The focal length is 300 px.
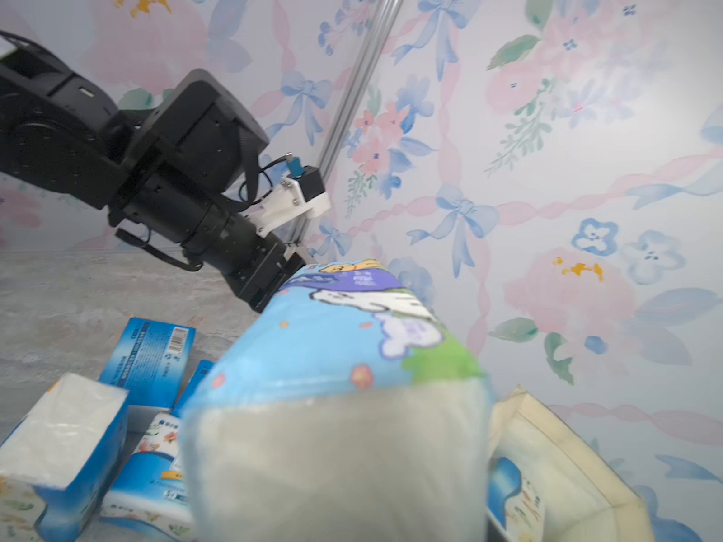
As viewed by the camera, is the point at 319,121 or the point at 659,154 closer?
the point at 659,154

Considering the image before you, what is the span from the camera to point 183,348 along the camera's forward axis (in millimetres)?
456

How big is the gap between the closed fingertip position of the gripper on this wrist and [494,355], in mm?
613

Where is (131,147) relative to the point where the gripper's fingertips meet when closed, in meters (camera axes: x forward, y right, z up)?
(0.121, -0.164, 0.134)

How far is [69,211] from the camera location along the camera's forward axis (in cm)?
57.6

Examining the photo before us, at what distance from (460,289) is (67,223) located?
806 mm

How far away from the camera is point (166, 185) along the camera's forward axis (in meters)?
0.239

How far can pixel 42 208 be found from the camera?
548mm

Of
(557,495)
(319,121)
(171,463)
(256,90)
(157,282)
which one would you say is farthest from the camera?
(319,121)

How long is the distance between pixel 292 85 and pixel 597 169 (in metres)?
0.649

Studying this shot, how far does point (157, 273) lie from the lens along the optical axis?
61.1 centimetres

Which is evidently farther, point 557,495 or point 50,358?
point 50,358

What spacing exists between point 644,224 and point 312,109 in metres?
0.726

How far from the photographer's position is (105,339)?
47.2cm

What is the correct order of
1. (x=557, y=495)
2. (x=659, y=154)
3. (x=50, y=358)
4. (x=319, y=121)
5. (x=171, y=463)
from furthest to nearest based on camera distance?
(x=319, y=121), (x=659, y=154), (x=50, y=358), (x=557, y=495), (x=171, y=463)

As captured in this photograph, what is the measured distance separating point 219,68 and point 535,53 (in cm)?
60.9

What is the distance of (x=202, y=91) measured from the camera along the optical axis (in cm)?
21.7

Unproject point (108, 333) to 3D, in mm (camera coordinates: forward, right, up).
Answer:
(483, -406, -94)

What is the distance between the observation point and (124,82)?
53.7 centimetres

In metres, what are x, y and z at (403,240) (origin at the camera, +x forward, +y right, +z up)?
(0.764, 0.104, 0.072)

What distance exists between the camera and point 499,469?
1.243ft

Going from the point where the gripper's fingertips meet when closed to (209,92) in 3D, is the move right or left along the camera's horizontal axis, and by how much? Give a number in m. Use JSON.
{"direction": "left", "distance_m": 0.109}

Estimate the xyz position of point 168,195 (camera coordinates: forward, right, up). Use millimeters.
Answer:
(242, -154, 56)

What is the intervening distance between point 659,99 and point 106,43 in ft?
2.871

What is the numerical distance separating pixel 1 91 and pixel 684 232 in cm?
73.8

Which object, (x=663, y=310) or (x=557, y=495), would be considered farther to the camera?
(x=663, y=310)

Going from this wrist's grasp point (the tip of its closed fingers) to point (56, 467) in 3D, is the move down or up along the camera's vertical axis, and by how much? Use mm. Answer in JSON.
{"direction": "down", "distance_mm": 103}
